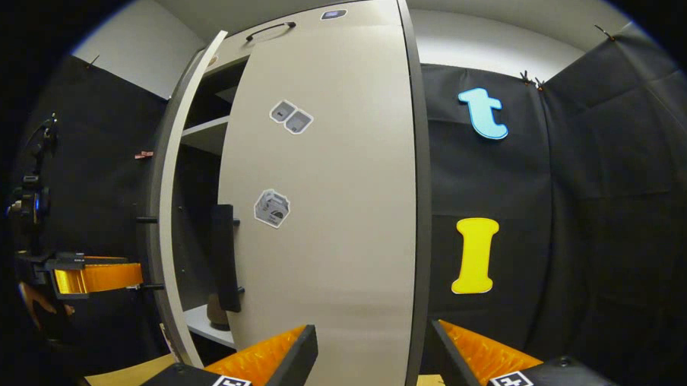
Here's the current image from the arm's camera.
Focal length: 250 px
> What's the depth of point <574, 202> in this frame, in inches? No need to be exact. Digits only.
24
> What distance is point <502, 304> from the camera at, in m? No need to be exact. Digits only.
0.71
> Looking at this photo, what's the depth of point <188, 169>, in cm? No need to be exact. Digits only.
50
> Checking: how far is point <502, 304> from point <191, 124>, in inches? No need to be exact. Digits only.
49
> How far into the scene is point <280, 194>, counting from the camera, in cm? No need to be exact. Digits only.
28
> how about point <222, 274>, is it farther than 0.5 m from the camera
Nope
